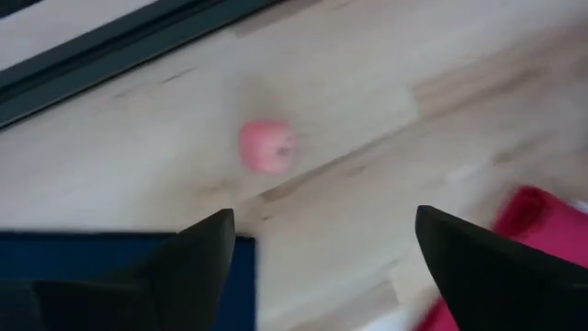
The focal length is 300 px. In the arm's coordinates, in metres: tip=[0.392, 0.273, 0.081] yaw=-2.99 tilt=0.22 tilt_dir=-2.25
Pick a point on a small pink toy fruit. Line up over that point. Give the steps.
Small pink toy fruit: pixel (266, 136)
Where the gripper would land: (292, 173)
Offset right in the image ≈ -0.017 m
Offset up in the image ≈ 0.027 m
Image right, in the arm's axes = (cos(yaw), sin(yaw)) = (cos(-2.99), sin(-2.99)) = (-0.989, -0.151)
Image up, in the arm's axes = (-sin(yaw), cos(yaw)) = (0.151, -0.989)
Move = offset right × image right + offset up × image up = -0.017 × (-0.989, -0.151) + 0.027 × (0.151, -0.989) = (0.021, -0.024) m
New position = tip + move = (0.392, 0.273) + (0.021, -0.024) = (0.413, 0.249) m
Distance to move = √(0.021² + (-0.024)²) = 0.032 m
Lined up before moving (within 0.02 m)? 0.032 ≥ 0.02, so no
